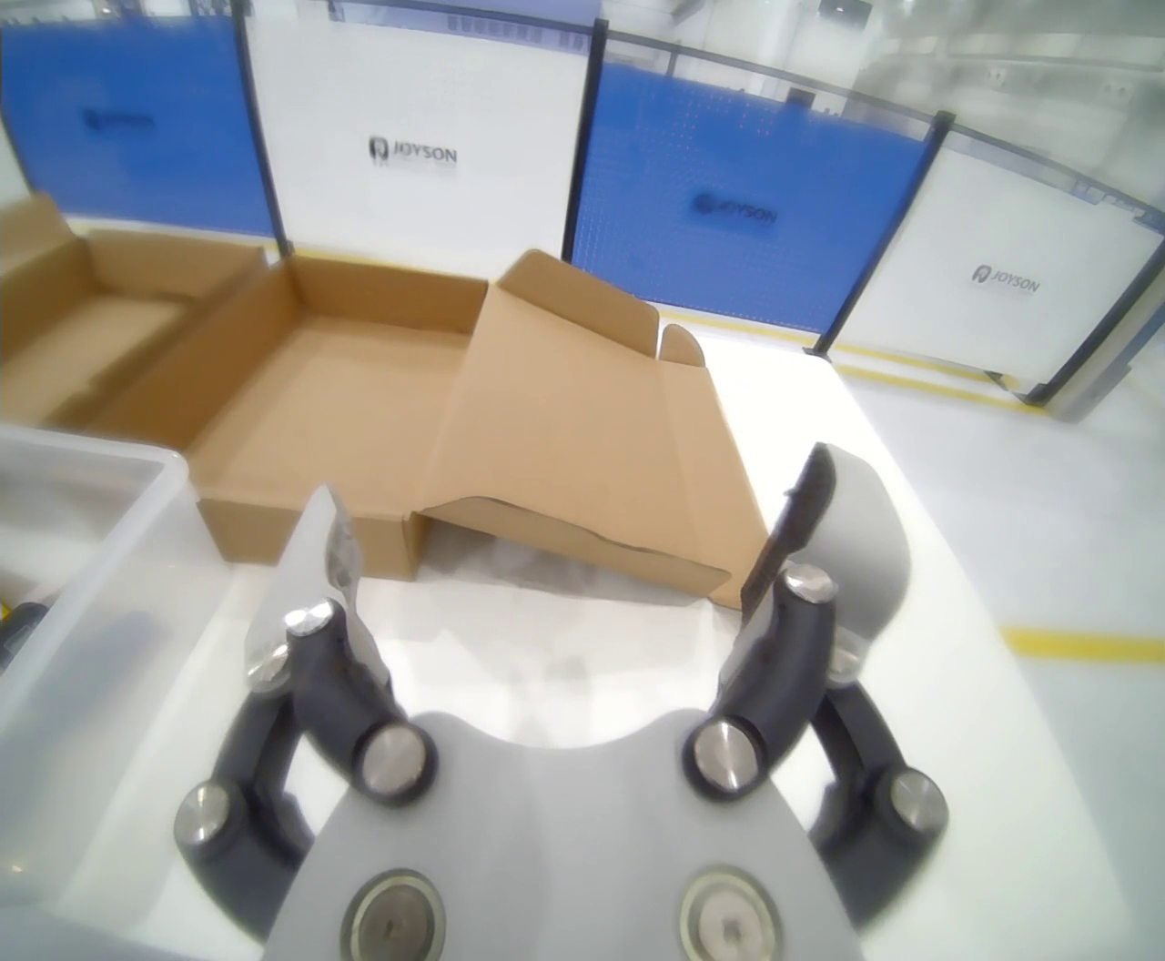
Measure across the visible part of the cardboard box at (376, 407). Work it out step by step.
Physical size ≈ 49.1 cm
Edge pixels: (132, 387), (730, 437)
Apparent size = √((730 - 132)² + (437 - 387)²) = 600 px
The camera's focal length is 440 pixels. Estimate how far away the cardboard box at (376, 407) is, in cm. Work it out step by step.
Depth = focal length × physical size / apparent size = 440 × 49.1 / 600 = 36.0 cm
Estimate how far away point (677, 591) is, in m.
0.311
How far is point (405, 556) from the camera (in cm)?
26.7
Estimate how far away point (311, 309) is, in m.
0.481
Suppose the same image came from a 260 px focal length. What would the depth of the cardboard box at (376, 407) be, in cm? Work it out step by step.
Depth = focal length × physical size / apparent size = 260 × 49.1 / 600 = 21.3 cm
